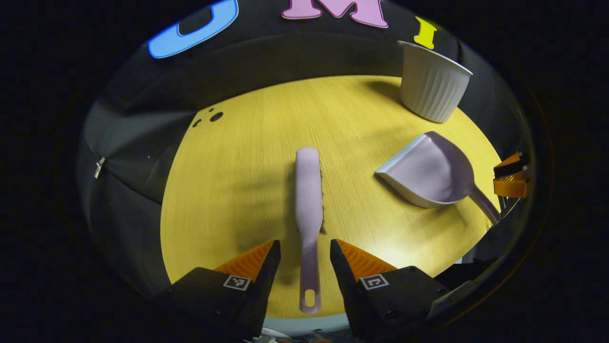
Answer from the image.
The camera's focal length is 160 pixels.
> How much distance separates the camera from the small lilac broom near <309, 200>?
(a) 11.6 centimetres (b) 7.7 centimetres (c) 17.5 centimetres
c
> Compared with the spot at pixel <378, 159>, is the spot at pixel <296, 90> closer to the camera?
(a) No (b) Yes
a
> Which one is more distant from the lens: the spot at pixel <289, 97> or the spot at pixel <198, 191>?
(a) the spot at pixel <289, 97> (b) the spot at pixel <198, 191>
a
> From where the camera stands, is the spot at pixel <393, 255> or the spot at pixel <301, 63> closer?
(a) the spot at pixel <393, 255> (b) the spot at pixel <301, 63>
a
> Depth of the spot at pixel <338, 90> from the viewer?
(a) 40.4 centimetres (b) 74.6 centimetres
a
